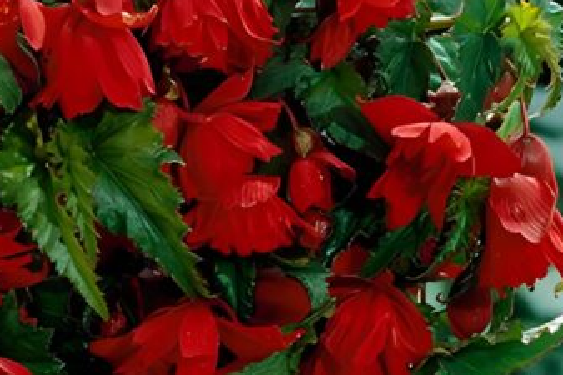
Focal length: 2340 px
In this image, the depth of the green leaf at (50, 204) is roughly 99 cm.
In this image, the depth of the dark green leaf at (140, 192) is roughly 100 cm.
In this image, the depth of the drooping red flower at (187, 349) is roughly 100 cm.
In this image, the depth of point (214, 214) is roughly 102 cm.
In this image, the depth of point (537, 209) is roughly 107 cm.
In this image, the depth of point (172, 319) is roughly 102 cm.
